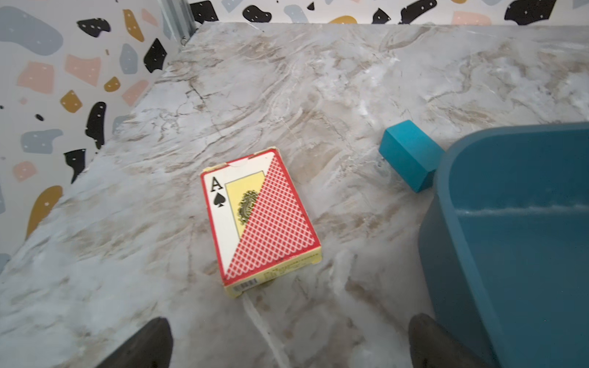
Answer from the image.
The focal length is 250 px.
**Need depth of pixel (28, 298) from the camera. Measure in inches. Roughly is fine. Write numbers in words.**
Seven inches

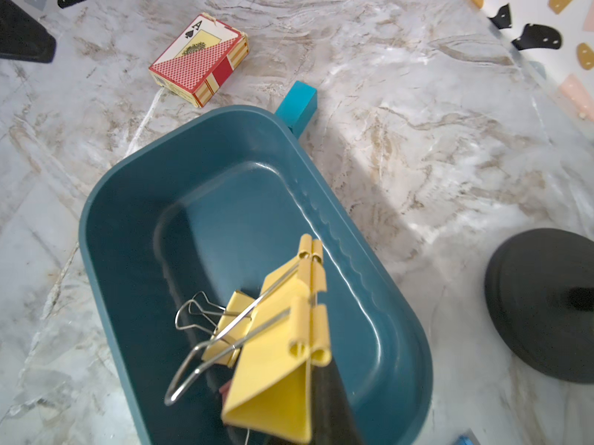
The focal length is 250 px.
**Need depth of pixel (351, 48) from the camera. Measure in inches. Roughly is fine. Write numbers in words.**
Eleven inches

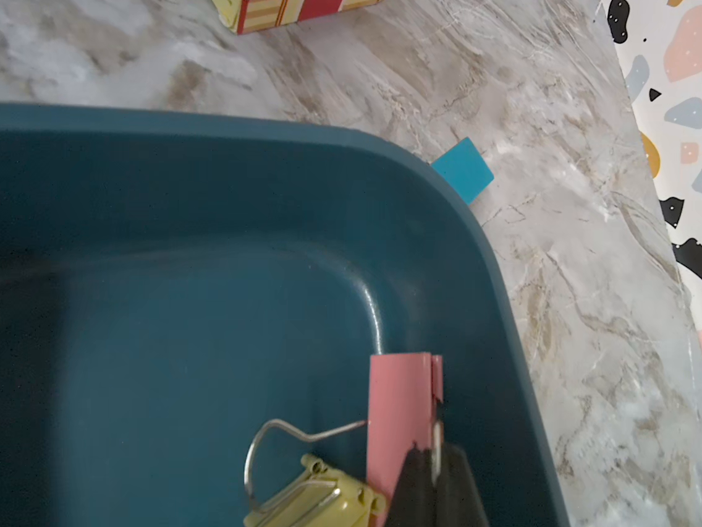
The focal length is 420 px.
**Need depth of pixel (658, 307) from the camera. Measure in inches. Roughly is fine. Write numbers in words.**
Eleven inches

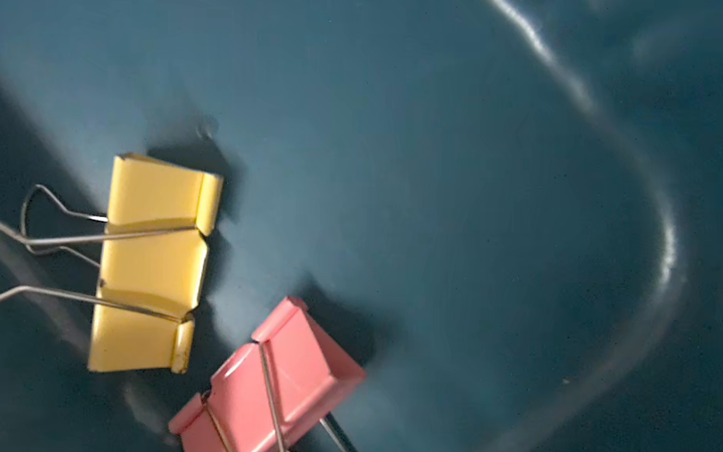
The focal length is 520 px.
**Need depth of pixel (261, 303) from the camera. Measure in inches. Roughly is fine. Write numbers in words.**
Five inches

